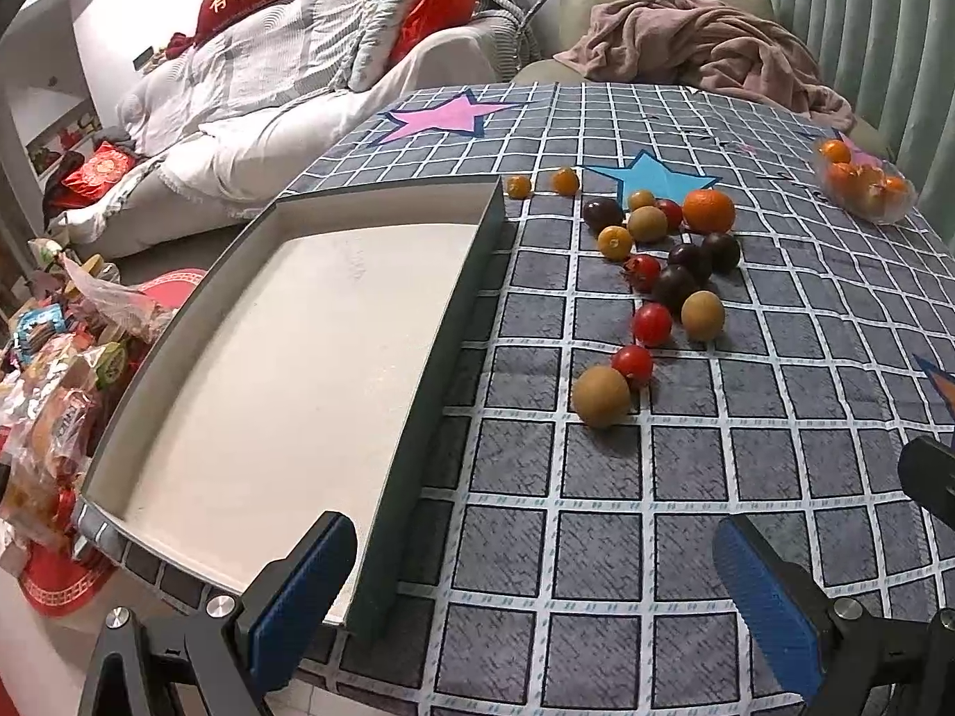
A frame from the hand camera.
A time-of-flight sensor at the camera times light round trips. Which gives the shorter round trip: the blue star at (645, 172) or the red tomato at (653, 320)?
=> the red tomato
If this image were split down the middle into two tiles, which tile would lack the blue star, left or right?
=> left
